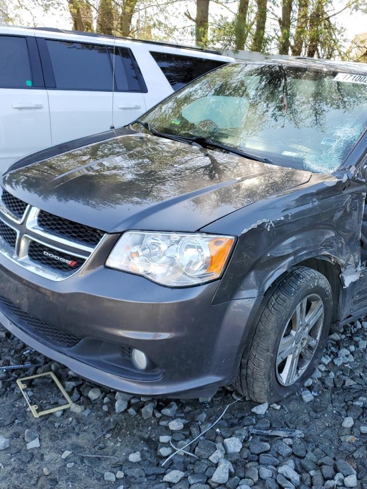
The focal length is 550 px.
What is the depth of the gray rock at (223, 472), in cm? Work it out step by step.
Endpoints: (227, 460), (215, 483)
Physical size ≈ 12.3 cm
Apparent size = √((227 − 215)² + (483 − 460)²) = 26 px
Depth = focal length × physical size / apparent size = 550 × 12.3 / 26 = 260.2 cm
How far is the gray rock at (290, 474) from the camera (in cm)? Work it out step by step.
Endpoints: (278, 467), (299, 484)
Physical size ≈ 13.0 cm
Apparent size = √((299 − 278)² + (484 − 467)²) = 27 px
Depth = focal length × physical size / apparent size = 550 × 13.0 / 27 = 264.8 cm
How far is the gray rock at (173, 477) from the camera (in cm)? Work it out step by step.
Endpoints: (163, 476), (183, 476)
Physical size ≈ 9.3 cm
Apparent size = 183 − 163 = 20 px
Depth = focal length × physical size / apparent size = 550 × 9.3 / 20 = 255.8 cm
